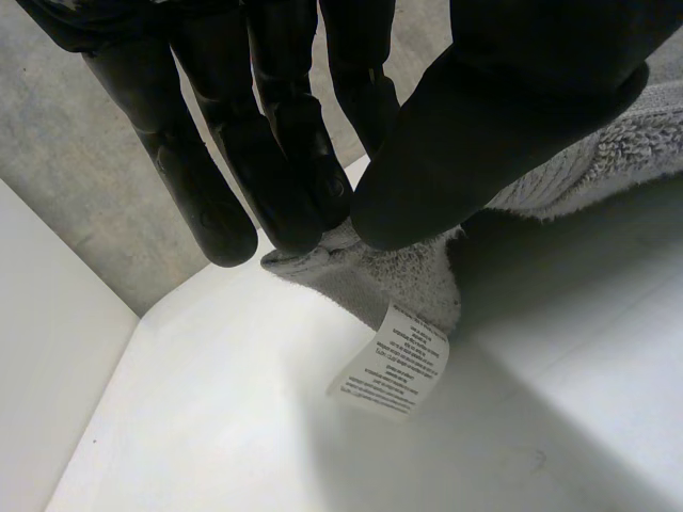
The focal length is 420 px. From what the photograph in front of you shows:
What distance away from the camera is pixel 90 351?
49.3cm

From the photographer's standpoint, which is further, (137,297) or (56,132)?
(137,297)

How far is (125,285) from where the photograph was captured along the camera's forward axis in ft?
2.11

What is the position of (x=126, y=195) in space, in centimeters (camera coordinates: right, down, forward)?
(-31.4, -9.3, 60.6)

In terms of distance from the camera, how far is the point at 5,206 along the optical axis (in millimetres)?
523

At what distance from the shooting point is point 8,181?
566 millimetres

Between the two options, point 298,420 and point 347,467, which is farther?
point 298,420

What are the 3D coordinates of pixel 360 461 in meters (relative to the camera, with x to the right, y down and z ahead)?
(0.008, 0.087, 0.179)

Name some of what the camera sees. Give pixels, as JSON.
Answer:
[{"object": "care label", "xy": [390, 363]}]

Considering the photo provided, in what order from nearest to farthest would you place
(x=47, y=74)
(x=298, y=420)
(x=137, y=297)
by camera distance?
(x=298, y=420)
(x=47, y=74)
(x=137, y=297)

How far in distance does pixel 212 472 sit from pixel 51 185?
1.732ft

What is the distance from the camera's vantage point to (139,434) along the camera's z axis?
0.33 m

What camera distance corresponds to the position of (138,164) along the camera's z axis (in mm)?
598

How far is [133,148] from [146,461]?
453mm

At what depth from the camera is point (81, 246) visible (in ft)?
2.01

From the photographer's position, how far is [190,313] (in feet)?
1.65

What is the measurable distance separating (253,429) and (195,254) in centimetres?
45.8

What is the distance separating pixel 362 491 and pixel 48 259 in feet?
1.77
